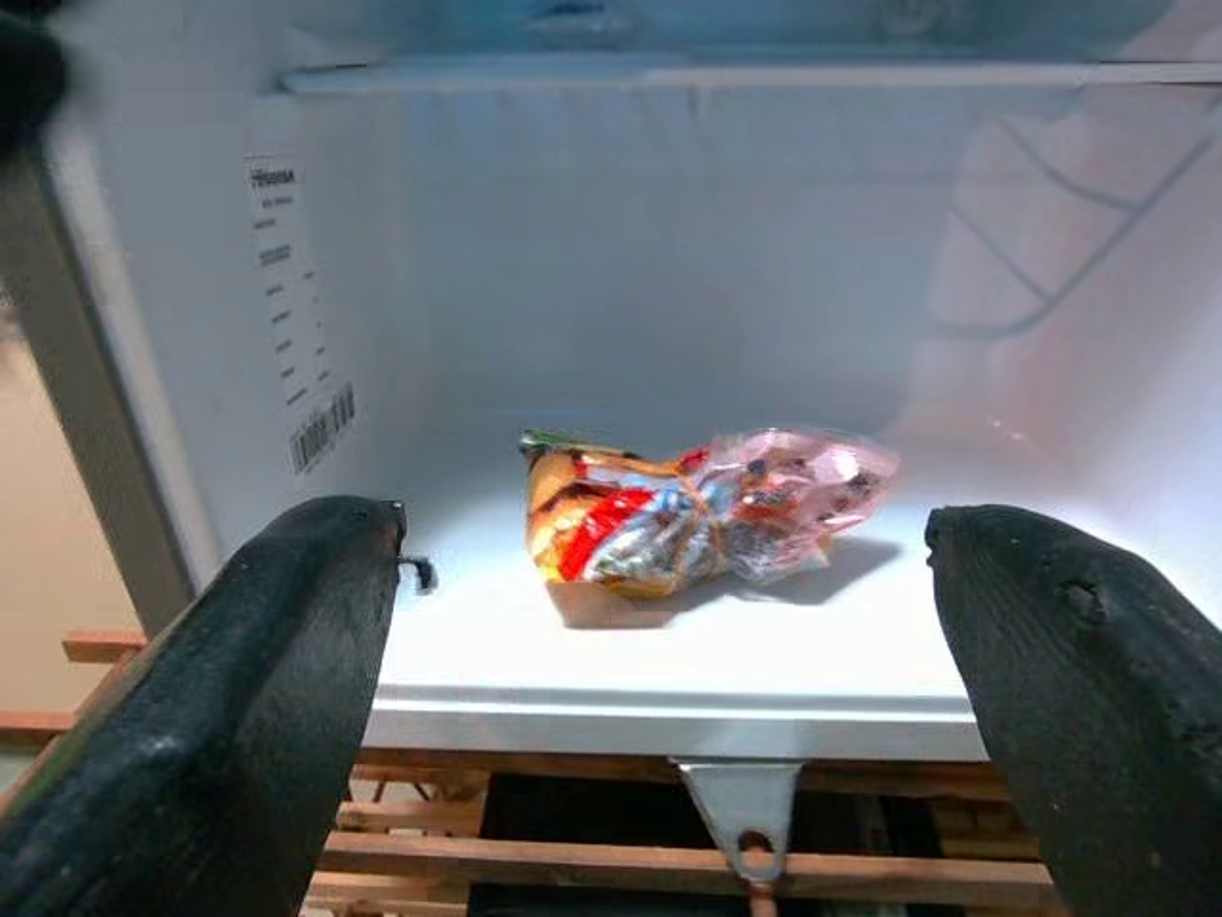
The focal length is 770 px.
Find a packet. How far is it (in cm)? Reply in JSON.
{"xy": [697, 509], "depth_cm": 31.0}
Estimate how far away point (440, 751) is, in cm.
29.2
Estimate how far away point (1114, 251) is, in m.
0.338
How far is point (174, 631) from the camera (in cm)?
6.6
